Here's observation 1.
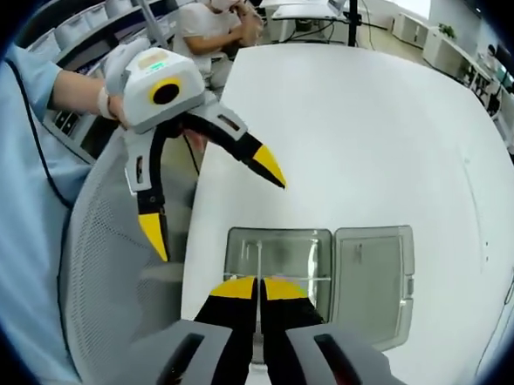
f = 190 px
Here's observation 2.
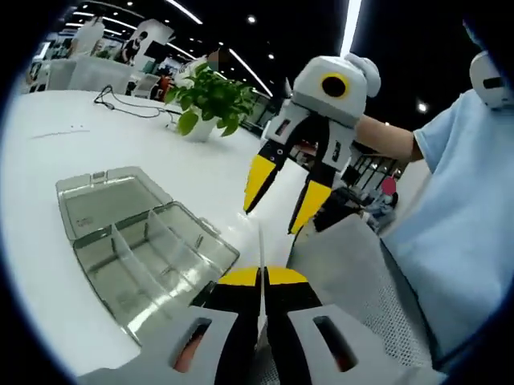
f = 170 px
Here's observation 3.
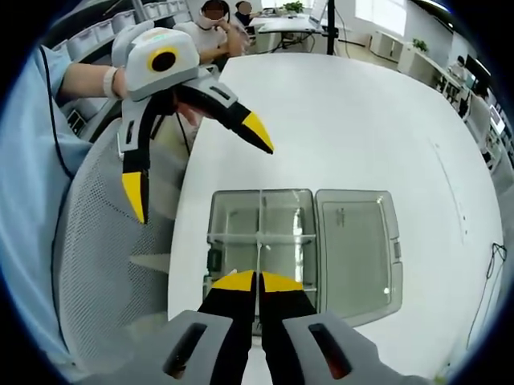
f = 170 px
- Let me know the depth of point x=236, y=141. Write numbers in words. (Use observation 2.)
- One hundred six centimetres
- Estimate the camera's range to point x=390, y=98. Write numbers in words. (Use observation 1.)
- Thirty-one centimetres
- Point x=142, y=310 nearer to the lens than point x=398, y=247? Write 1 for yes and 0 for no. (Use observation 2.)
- 1
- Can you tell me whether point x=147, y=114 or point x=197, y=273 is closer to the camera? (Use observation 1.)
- Point x=147, y=114
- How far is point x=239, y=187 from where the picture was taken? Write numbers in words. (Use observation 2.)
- Forty-eight centimetres
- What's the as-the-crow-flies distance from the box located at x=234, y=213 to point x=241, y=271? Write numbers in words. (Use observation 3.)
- Eight centimetres
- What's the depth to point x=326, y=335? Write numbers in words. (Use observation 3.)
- Four centimetres
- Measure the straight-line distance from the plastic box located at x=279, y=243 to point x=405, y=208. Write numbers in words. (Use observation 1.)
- Twenty centimetres
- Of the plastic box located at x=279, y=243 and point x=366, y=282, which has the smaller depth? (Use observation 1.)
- Point x=366, y=282
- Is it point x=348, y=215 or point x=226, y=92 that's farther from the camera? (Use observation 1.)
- Point x=226, y=92
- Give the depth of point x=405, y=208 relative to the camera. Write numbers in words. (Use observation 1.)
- Twenty-one centimetres
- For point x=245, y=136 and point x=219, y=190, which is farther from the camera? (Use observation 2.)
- Point x=245, y=136
